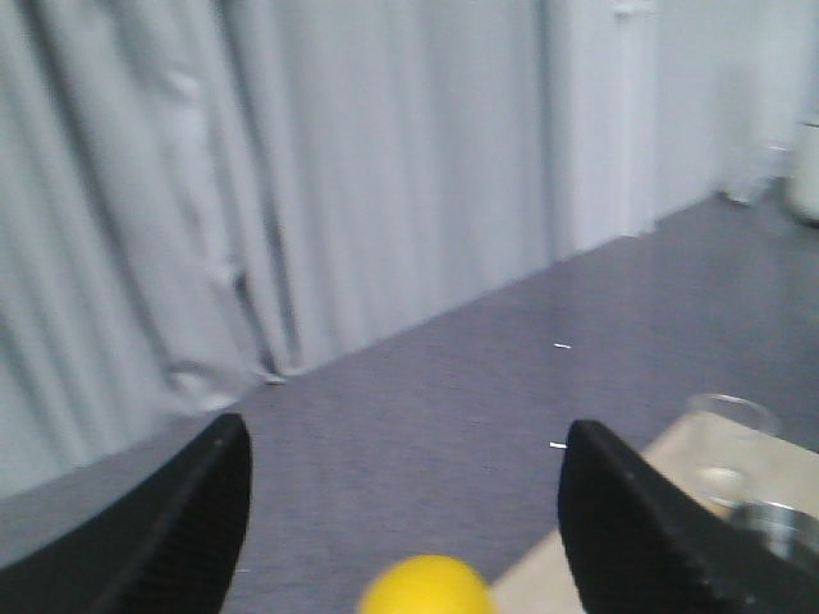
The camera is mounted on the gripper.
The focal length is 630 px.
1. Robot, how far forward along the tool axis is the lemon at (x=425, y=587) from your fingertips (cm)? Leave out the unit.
13.9
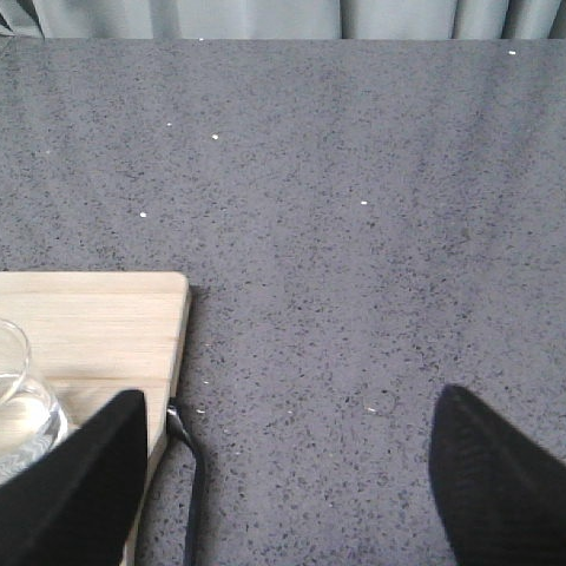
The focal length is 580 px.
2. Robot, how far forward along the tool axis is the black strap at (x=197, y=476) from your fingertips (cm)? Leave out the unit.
11.2
